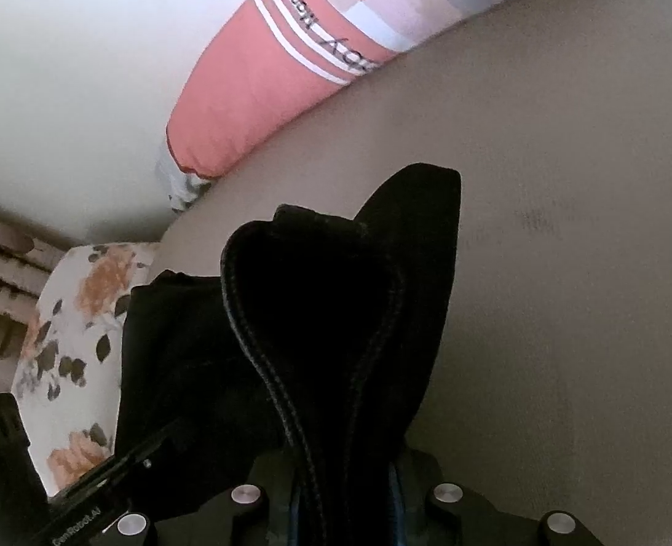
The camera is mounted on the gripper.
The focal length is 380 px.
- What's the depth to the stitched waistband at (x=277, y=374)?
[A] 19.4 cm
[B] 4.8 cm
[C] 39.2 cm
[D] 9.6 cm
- D
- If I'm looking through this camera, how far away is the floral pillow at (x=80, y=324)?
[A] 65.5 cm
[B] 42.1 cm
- A
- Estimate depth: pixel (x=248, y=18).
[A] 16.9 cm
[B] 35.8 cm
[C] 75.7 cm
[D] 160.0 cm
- B
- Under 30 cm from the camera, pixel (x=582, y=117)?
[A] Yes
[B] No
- A
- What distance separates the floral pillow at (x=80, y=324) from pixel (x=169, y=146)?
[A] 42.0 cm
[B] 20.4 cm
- A
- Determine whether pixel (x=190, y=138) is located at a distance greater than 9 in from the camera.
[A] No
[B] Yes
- B
